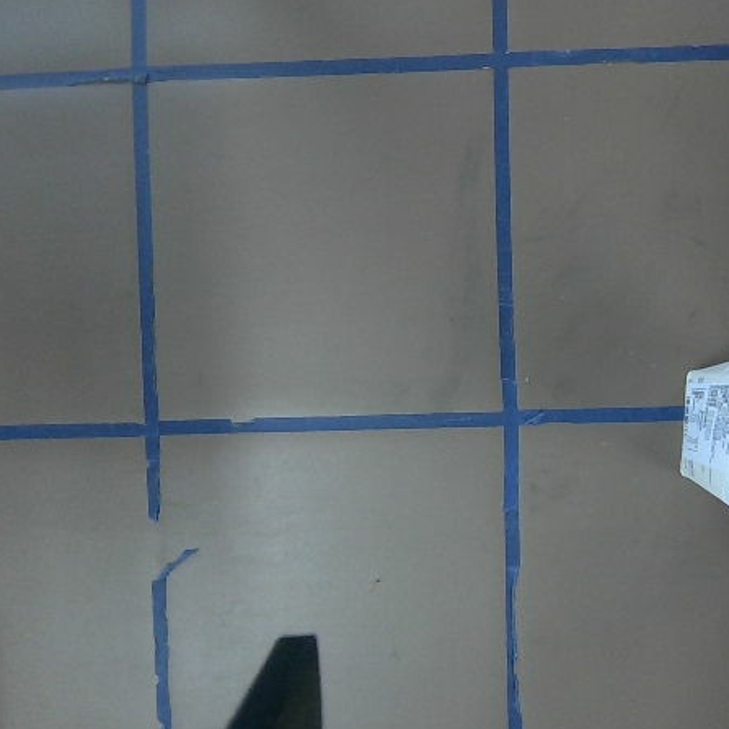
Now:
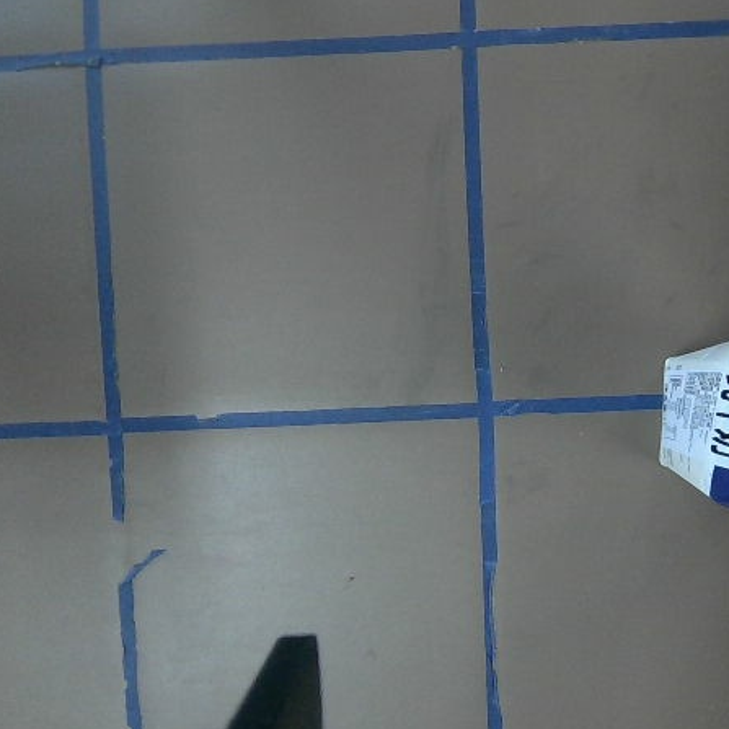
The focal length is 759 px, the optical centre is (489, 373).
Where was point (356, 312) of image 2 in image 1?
[387, 322]
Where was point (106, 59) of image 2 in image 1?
[153, 76]
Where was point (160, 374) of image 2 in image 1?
[197, 379]
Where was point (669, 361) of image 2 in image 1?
[691, 374]
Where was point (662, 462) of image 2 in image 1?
[683, 472]
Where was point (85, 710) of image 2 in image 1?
[117, 704]
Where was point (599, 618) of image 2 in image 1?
[619, 625]
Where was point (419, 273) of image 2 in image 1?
[449, 285]
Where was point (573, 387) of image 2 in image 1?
[596, 398]
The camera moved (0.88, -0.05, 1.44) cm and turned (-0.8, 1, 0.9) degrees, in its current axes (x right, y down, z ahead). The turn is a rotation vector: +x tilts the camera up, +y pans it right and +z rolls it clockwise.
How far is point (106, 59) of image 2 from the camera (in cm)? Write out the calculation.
Match in image 1: (153, 76)
Lens distortion: small
Corrected for the turn = (153, 76) rotated by (0.8, -1, -0.9) degrees = (130, 67)
Shift in x = 130 - 106 = 24 px
Pixels from centre = 130 - 489 = -359 px
Depth = (focal length * move right - pixels from centre * move ahead) / shift = (759 * 0.88 - (-359) * 1.44) / 24 = (667.92 - (-516.96)) / 24 = 1184.88 / 24 = 49.4 cm
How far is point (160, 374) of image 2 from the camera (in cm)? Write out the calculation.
Match in image 1: (197, 379)
Lens distortion: small
Corrected for the turn = (197, 379) rotated by (0.8, -1, -0.9) degrees = (182, 373)
Shift in x = 182 - 160 = 22 px
Pixels from centre = 182 - 489 = -307 px
Depth = (focal length * move right - pixels from centre * move ahead) / shift = (759 * 0.88 - (-307) * 1.44) / 22 = (667.92 - (-442.08)) / 22 = 1110 / 22 = 50.5 cm
